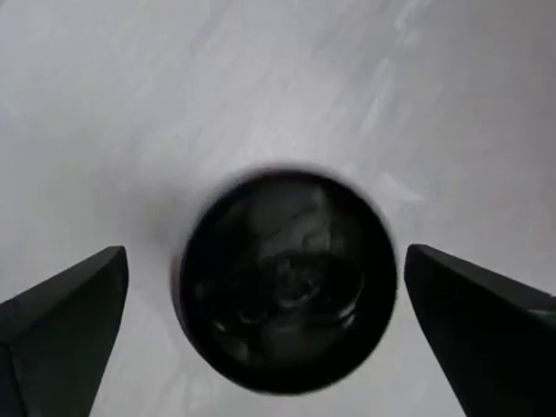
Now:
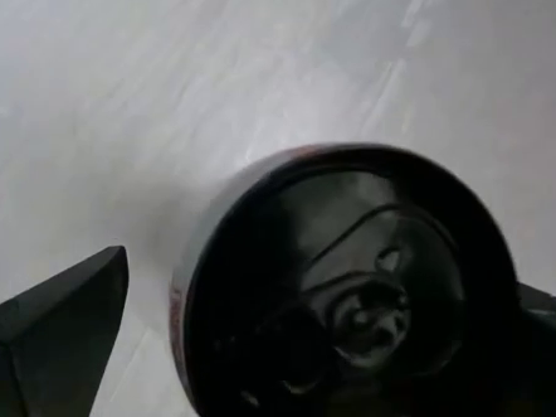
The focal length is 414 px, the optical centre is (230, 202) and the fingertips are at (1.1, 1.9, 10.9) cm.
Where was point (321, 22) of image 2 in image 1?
[317, 24]
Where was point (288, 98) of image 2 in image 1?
[282, 100]
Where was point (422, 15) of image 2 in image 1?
[415, 19]
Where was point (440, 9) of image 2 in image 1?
[430, 14]
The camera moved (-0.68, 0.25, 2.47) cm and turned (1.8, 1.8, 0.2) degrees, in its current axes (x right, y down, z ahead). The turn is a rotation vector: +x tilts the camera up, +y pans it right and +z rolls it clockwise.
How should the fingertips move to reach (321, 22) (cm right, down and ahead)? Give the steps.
Same point in image 1: (317, 24)
Lens distortion: small
Corrected for the turn = (317, 24) rotated by (-1.8, -1.8, -0.2) degrees = (302, 40)
Disparity in x = 302 - 321 = -19 px
Pixels from centre = 302 - 230 = 72 px
Depth = (focal length * move right - pixels from centre * move ahead) / disparity = (414 * (-0.68) - 72 * 2.47) / (-19) = (-281.52 - 177.84) / (-19) = -459.36 / (-19) = 24.2 cm
Right of the camera = (x - centre x) * depth / focal length = (321 - 230) * 24.2 / 414 = 5.3 cm
Down from the camera = (y - centre y) * depth / focal length = (22 - 202) * 24.2 / 414 = -10.5 cm
From the fingertips = (right, down, depth) - fingertips = (5.3, -10.5, 24.2) - (1.1, 1.9, 10.9) = (4.2, -12.4, 13.3) cm
Is that point where the fingertips would close? no
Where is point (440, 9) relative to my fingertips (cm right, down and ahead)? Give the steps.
Same point in image 1: (430, 14)
Lens distortion: small
Corrected for the turn = (430, 14) rotated by (-1.8, -1.8, -0.2) degrees = (411, 31)
Disparity in x = 411 - 440 = -29 px
Pixels from centre = 411 - 230 = 181 px
Depth = (focal length * move right - pixels from centre * move ahead) / disparity = (414 * (-0.68) - 181 * 2.47) / (-29) = (-281.52 - 447.07) / (-29) = -728.59 / (-29) = 25.1 cm
Right of the camera ≈ 12.9 cm
Down from the camera ≈ -11.8 cm
From the fingertips = (right, down, depth) - fingertips = (12.9, -11.8, 25.1) - (1.1, 1.9, 10.9) = (11.8, -13.7, 14.2) cm
Is that point where the fingertips would close? no
